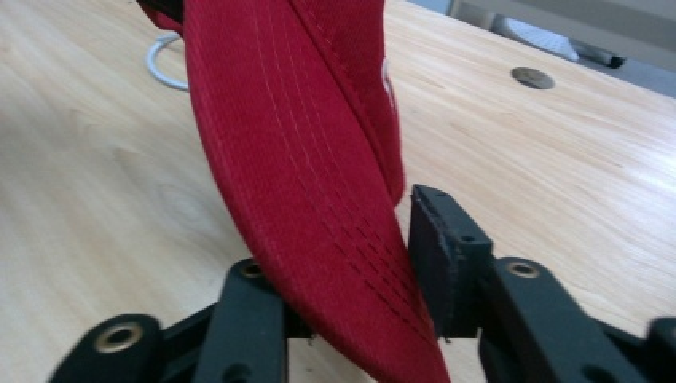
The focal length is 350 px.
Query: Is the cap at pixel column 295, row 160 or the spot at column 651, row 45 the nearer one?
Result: The cap at pixel column 295, row 160.
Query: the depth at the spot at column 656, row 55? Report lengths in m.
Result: About 1.076m.
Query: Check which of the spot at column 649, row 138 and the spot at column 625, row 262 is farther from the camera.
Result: The spot at column 649, row 138.
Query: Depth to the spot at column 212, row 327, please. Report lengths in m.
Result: About 0.057m.
